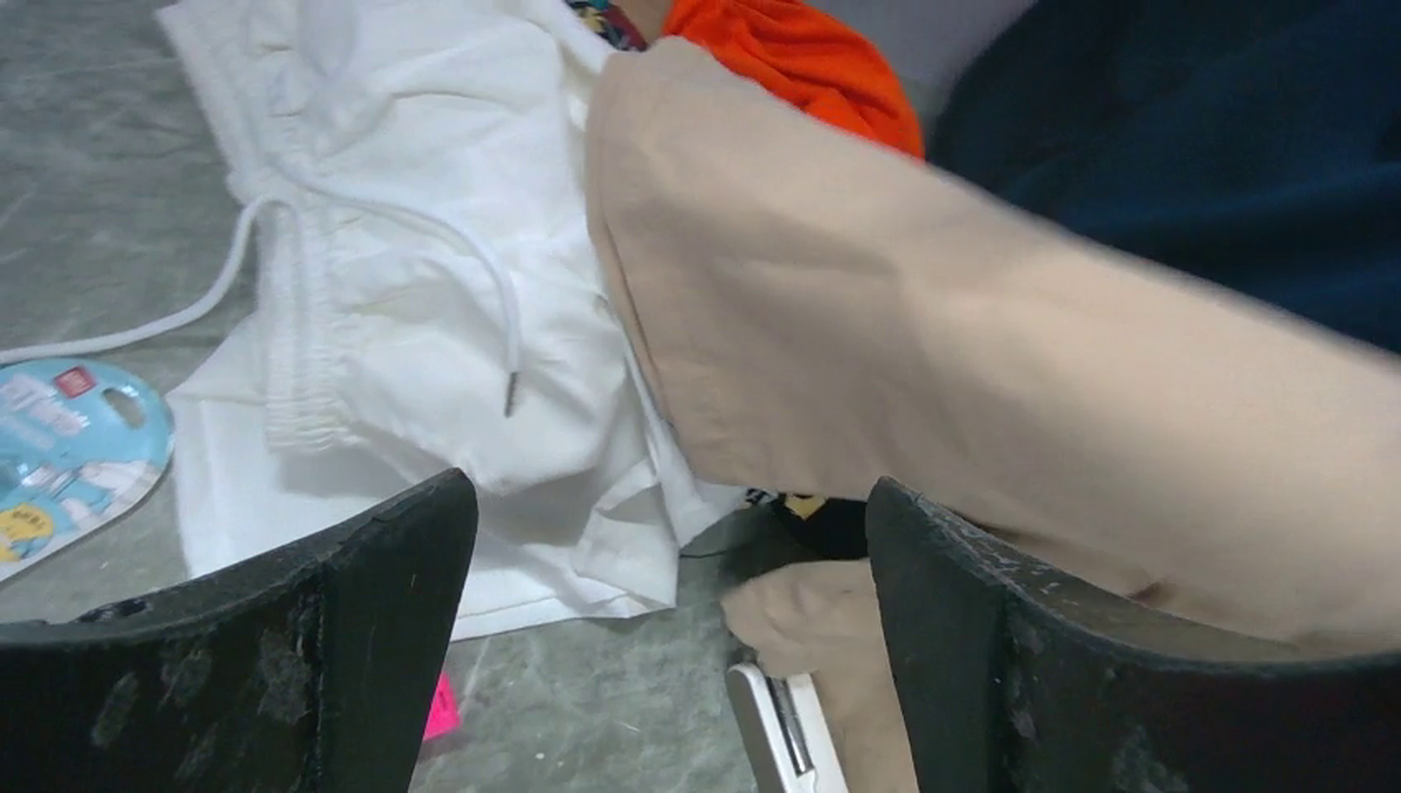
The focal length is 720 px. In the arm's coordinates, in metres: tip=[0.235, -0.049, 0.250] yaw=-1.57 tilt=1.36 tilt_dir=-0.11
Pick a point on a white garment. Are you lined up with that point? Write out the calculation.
White garment: at (430, 248)
Going straight down, the gripper lands at: (460, 627)
Gap right in the picture ≈ -0.052 m
Gap up in the picture ≈ 0.145 m
Picture right, in the arm's axes = (cos(yaw), sin(yaw)) = (cos(-1.57), sin(-1.57)) = (0.001, -1.000)
Picture up, in the arm's axes = (-sin(yaw), cos(yaw)) = (1.000, 0.001)
Move = gap right × picture right + gap up × picture up = -0.052 × (0.001, -1.000) + 0.145 × (1.000, 0.001) = (0.145, 0.052) m
Goal = tip + move = (0.235, -0.049) + (0.145, 0.052) = (0.380, 0.003) m
Distance to move = √(0.145² + 0.052²) = 0.154 m
Lined up (within 0.02 m)? 0.154 ≥ 0.02, so no
